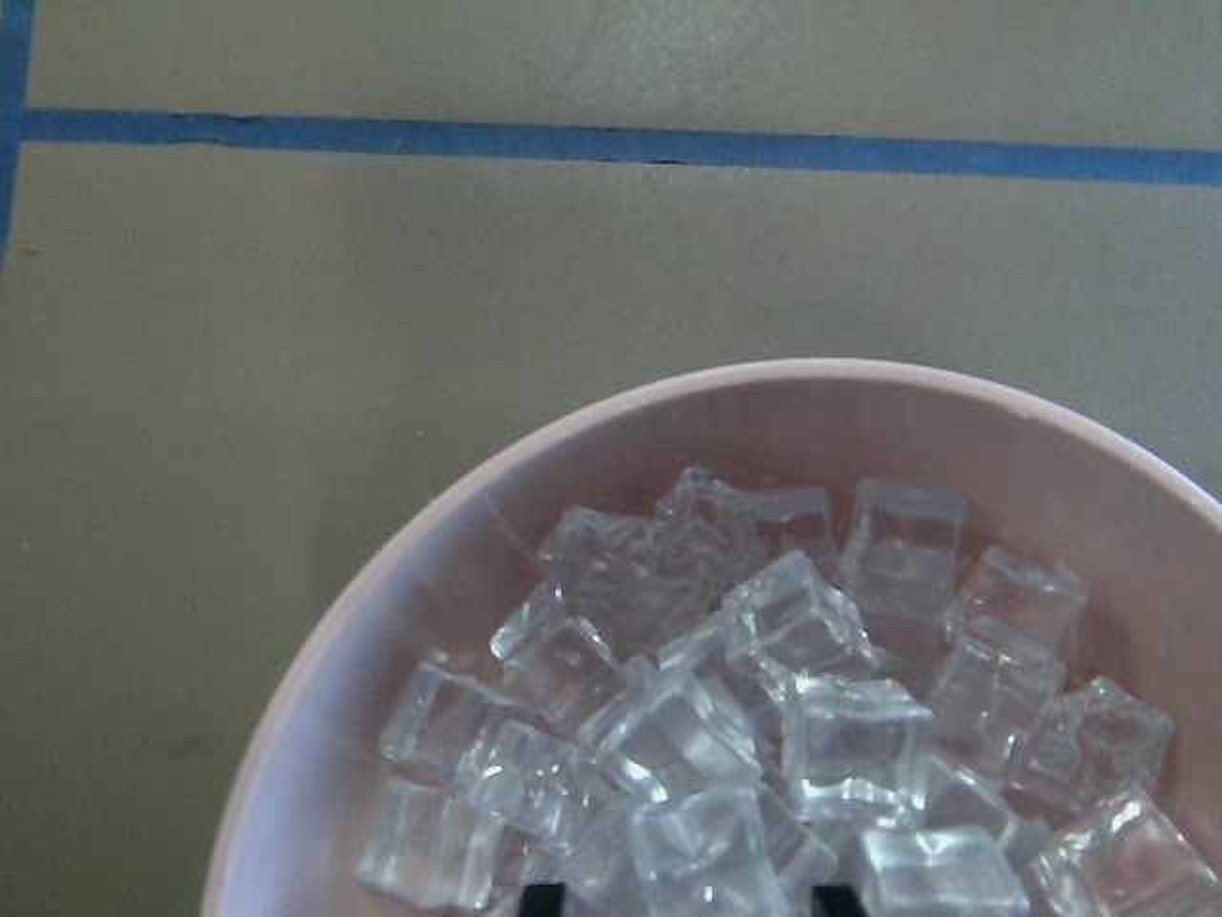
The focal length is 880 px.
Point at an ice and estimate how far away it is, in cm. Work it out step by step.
Position in the image: (1096, 744)
Endpoints: (1059, 807), (1127, 696)
Apparent size = sqrt((1127 - 1059)^2 + (807 - 696)^2) = 130 px
True size: about 2.9 cm
Distance from the camera = focal length * true size / apparent size = 880 * 2.9 / 130 = 19.6 cm
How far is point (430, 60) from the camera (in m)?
0.258
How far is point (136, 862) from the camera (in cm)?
23.7
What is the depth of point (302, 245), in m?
0.253
